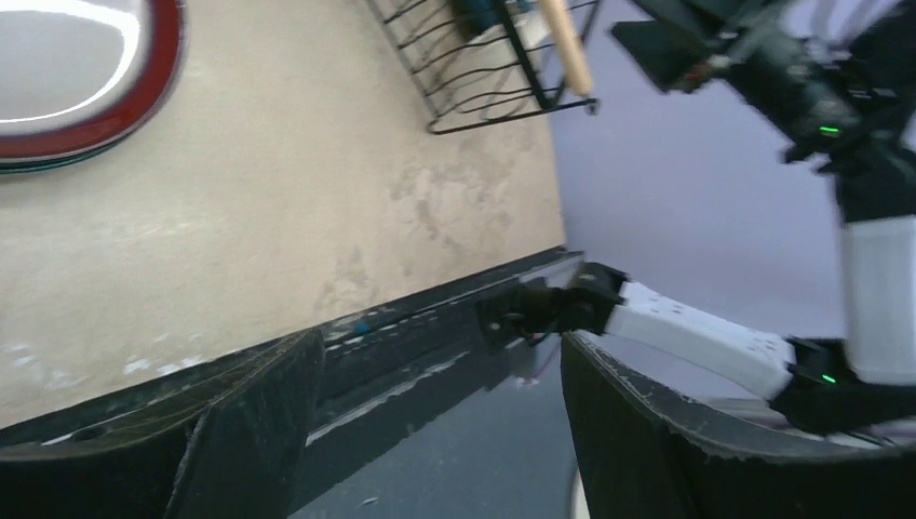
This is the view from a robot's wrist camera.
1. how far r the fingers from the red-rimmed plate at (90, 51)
Distance is 261 mm.
